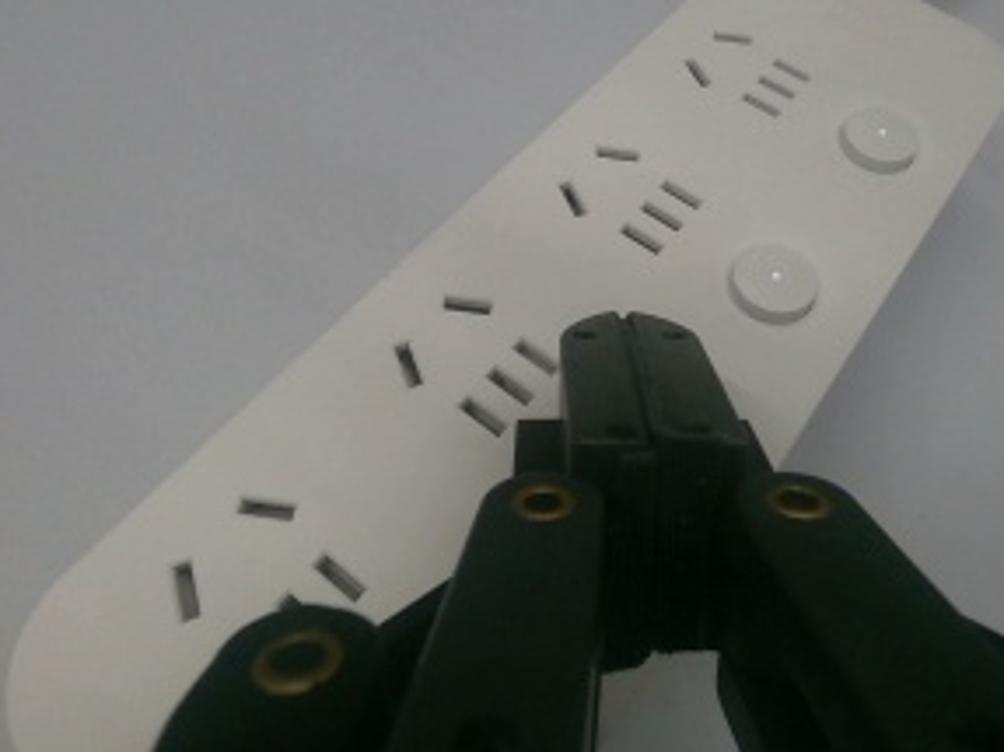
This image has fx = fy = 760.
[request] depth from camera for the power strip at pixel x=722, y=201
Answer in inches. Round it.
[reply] The power strip at pixel x=722, y=201 sits about 5 inches away.
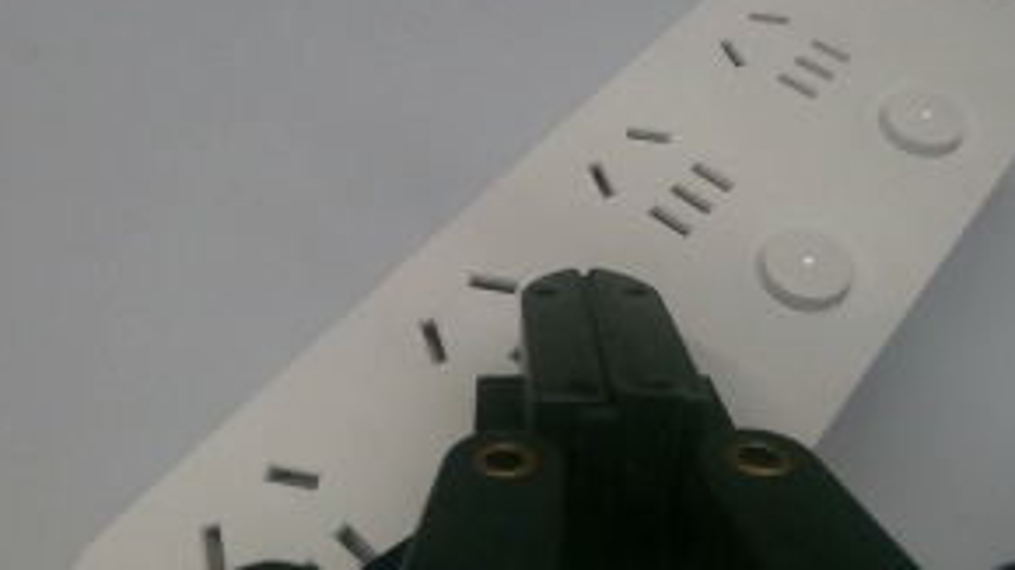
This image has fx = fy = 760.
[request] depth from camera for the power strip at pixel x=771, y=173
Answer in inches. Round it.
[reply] The power strip at pixel x=771, y=173 sits about 5 inches away.
